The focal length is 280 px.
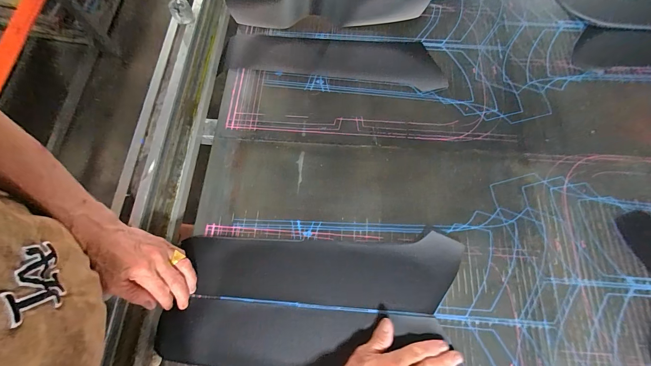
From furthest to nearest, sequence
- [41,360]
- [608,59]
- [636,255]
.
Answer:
[608,59] → [636,255] → [41,360]

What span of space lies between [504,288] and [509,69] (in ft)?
1.331

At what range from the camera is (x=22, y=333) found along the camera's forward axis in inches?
8.64

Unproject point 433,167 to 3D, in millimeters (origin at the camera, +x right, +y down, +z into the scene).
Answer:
(184, -26, 483)

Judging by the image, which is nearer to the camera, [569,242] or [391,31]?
[569,242]

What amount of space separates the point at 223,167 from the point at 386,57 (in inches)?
14.62

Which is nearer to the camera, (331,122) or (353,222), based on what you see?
(353,222)

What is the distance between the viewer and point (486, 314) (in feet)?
1.357

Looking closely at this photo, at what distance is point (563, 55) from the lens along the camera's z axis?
54.7cm

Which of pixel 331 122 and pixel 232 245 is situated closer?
pixel 232 245

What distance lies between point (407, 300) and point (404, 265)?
0.051 meters

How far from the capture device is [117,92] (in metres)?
1.524

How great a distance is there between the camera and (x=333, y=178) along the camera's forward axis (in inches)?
18.97

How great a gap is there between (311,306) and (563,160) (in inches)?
19.17

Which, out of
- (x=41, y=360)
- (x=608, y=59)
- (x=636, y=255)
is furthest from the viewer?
(x=608, y=59)

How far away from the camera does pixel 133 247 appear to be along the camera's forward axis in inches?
14.89

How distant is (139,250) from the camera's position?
378mm

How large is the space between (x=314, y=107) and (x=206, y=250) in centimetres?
30.9

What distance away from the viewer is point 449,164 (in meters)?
0.485

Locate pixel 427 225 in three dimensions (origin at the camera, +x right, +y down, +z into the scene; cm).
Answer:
(16.3, 6.9, 45.1)

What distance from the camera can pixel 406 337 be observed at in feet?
1.318

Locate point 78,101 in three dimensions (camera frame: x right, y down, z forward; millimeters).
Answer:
(-1307, -430, 1491)

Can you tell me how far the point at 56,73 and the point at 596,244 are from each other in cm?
210.3
